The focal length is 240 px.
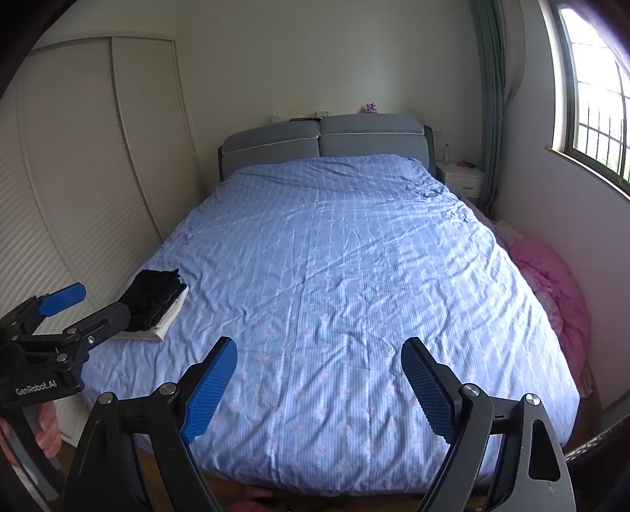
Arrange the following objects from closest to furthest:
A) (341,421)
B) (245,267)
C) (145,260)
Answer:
1. (341,421)
2. (245,267)
3. (145,260)

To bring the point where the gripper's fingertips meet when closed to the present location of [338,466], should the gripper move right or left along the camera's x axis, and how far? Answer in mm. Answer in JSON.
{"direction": "right", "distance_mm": 44}

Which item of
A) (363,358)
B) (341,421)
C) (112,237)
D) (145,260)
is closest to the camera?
(341,421)

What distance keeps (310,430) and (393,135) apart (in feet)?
6.463

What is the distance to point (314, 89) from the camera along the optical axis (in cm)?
173.9

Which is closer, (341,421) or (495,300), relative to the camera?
(341,421)

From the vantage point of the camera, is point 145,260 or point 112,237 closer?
point 112,237

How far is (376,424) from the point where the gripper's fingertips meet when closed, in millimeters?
434

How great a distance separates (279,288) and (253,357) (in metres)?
0.251

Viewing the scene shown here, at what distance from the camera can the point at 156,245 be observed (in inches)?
68.38

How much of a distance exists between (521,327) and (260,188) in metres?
1.566

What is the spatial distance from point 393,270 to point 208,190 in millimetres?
2384

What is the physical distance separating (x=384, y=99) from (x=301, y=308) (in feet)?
6.675

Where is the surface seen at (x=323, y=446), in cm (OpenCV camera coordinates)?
(1.3, 36.8, 41.1)

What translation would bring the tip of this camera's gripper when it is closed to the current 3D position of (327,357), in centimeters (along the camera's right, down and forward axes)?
(2.4, 17.5, 43.8)

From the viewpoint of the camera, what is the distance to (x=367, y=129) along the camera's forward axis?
5.539 ft

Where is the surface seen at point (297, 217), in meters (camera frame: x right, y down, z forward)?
(-0.092, -0.247, 1.122)

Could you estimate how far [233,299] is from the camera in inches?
29.61

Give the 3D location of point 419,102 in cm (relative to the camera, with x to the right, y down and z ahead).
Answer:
(93.2, -151.4, 166.7)

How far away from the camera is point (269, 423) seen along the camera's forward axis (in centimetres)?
44.9

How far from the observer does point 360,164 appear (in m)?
1.542

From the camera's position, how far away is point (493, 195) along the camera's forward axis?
66.27 inches

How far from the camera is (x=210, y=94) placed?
5.860 feet

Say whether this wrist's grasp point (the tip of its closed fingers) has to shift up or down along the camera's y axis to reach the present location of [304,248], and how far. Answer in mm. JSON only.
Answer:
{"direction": "up", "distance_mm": 117}

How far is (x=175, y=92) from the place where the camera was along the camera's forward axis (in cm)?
165.9

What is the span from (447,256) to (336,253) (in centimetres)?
40.7
